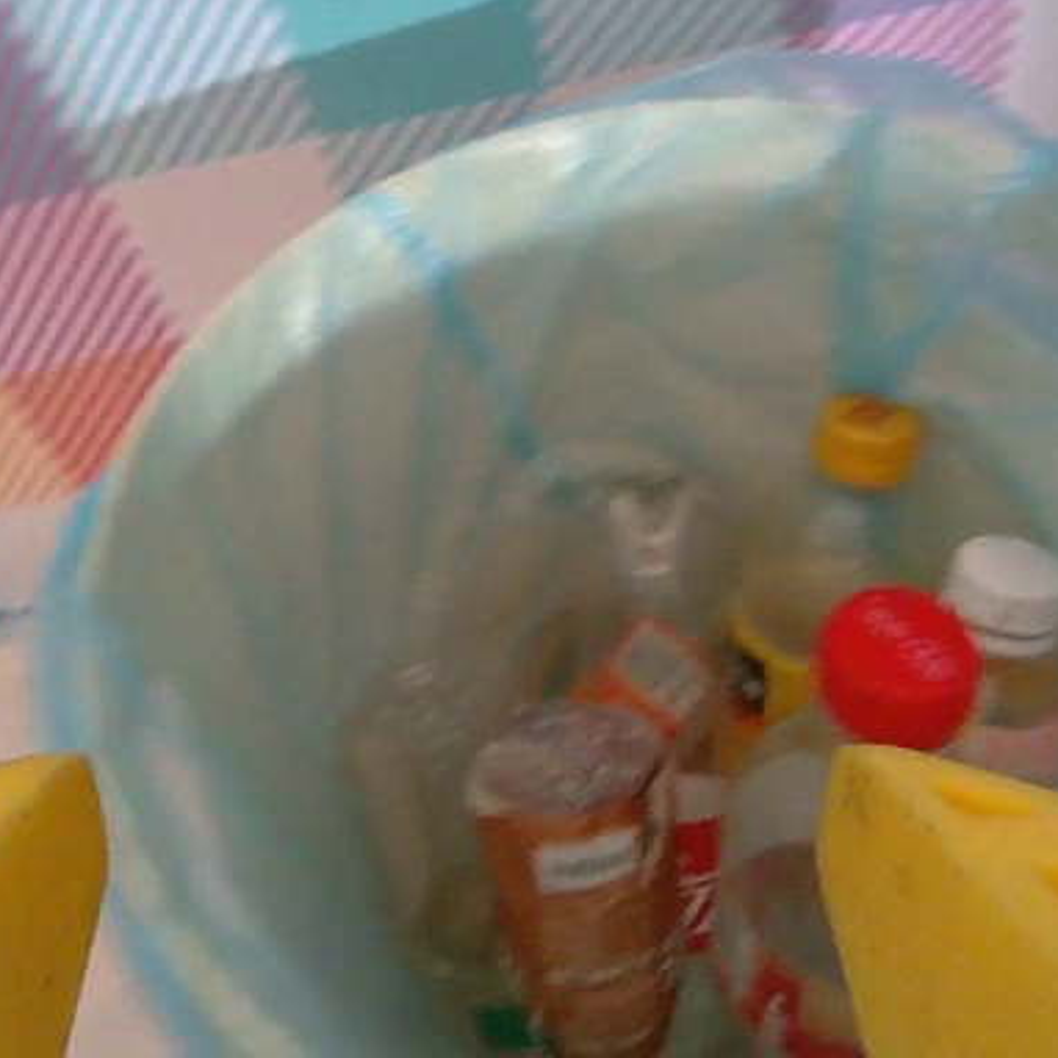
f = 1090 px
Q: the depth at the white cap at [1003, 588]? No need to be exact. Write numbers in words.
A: Two hundred ninety-three millimetres
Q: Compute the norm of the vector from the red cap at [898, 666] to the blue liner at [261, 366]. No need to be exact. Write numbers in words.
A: One hundred seventy-six millimetres
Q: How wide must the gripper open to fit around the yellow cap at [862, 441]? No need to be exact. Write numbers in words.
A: Thirty millimetres
